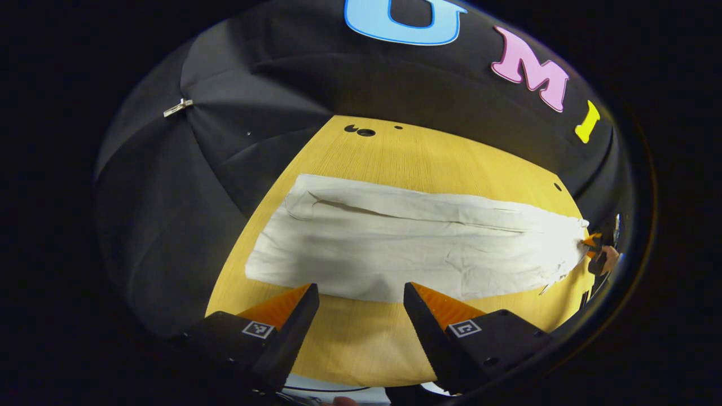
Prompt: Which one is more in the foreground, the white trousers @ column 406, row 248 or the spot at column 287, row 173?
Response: white trousers @ column 406, row 248

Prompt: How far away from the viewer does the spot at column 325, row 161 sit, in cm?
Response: 36.9

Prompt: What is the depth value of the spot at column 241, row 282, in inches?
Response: 6.9

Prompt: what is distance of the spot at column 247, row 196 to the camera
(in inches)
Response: 20.7

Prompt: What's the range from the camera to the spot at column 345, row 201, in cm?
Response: 28.1

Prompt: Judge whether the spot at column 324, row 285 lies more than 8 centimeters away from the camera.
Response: Yep.

